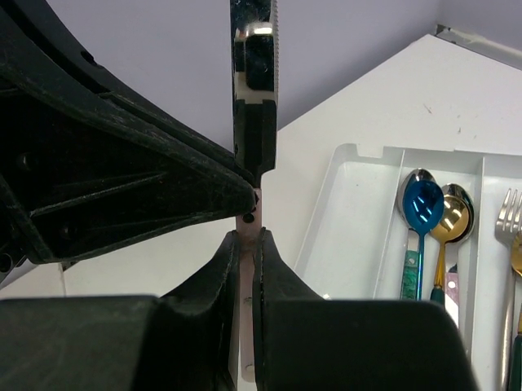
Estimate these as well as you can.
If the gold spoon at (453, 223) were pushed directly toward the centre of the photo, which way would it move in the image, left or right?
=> Left.
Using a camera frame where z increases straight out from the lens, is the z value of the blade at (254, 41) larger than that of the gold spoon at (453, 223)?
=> No.
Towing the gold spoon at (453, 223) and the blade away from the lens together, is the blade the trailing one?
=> Yes.
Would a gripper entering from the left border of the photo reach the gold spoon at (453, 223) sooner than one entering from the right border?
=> No.
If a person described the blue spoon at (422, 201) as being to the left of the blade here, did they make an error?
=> Yes.
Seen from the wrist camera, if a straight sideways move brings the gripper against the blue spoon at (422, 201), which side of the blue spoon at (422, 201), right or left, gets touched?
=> Left.
